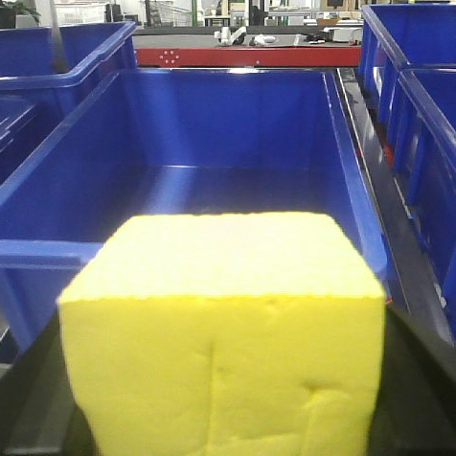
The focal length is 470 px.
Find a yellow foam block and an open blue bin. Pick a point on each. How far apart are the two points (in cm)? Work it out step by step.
Yellow foam block: at (226, 331), depth ≈ 7.5 cm
Open blue bin: at (26, 247), depth ≈ 39.8 cm
Offset across the image ≈ 16.7 cm
Depth offset = 39.8 − 7.5 = 32.3 cm
Total distance = √(offset across the image² + depth offset²) = √(16.7² + 32.3²) = 36.4 cm
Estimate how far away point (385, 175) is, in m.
0.779
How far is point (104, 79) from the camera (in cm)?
72.3
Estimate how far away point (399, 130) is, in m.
0.743
